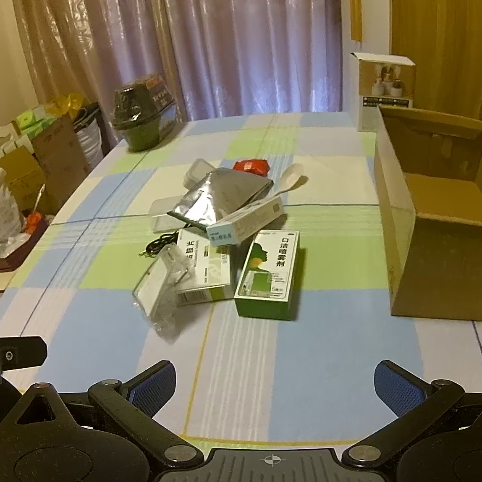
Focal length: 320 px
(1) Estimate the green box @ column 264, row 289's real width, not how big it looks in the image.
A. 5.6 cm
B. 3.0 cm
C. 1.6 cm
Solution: A
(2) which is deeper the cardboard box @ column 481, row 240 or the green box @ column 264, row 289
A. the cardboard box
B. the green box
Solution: B
